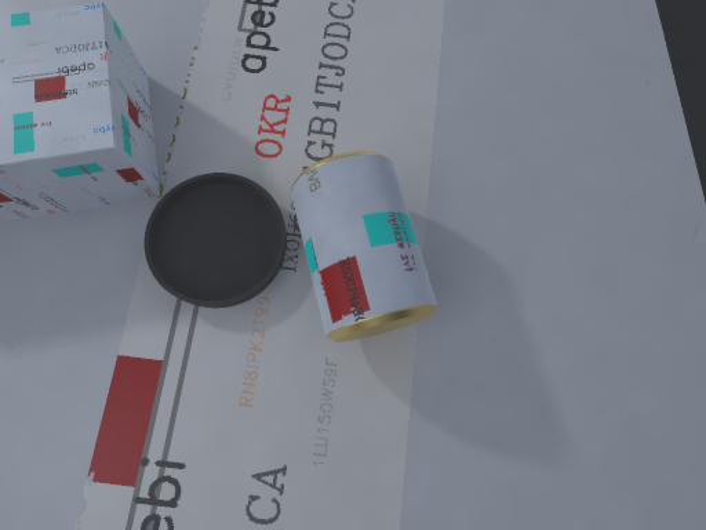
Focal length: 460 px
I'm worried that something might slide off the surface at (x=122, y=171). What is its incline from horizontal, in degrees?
90°.

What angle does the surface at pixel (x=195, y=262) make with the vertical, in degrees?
90°.

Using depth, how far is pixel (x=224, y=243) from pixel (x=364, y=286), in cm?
13.0cm.

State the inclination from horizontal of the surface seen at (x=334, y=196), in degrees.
19°.

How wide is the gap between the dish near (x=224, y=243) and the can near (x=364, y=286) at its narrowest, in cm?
1.4cm.

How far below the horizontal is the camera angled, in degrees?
75°.

